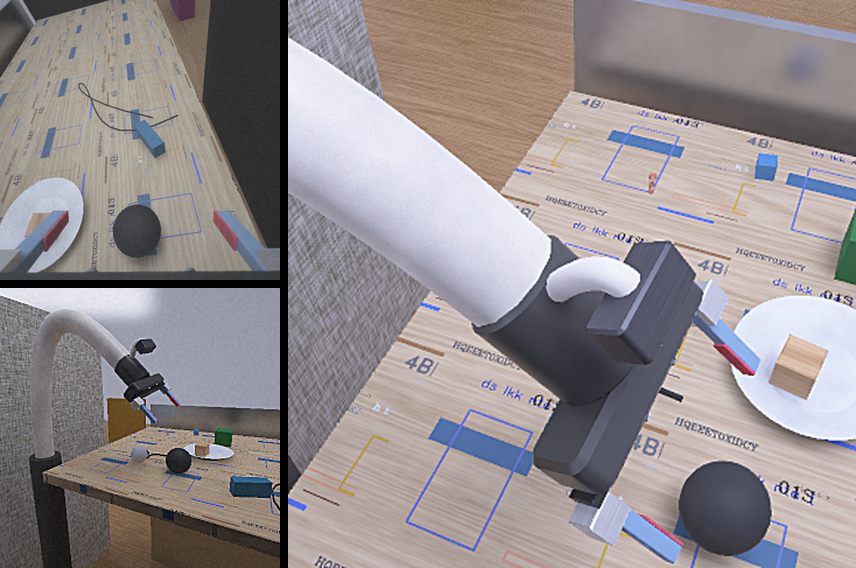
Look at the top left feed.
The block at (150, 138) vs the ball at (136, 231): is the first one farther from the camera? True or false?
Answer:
true
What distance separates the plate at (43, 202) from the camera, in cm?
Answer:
33.9 cm
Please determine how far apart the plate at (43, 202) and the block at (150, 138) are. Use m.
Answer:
0.233 m
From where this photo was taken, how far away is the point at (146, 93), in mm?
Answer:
470 mm
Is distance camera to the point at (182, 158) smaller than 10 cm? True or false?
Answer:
false
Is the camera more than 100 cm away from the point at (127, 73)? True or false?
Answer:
false
